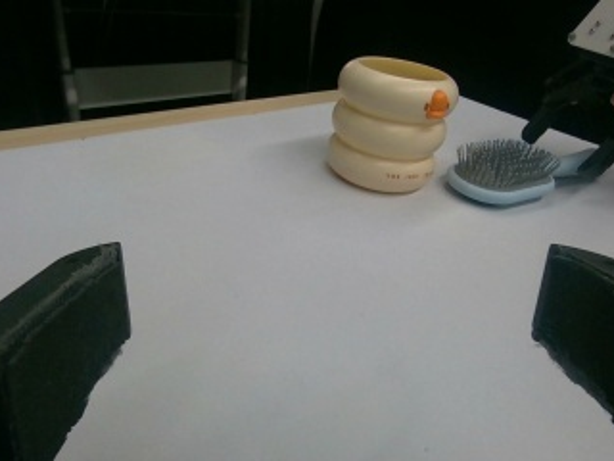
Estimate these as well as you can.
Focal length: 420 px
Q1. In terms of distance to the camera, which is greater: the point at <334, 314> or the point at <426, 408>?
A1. The point at <334, 314>.

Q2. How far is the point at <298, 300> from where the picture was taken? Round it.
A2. 24 centimeters.

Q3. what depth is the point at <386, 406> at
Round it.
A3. 19 centimeters.

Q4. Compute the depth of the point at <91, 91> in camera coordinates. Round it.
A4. 152 centimeters.

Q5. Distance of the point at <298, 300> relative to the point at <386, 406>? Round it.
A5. 8 centimeters.

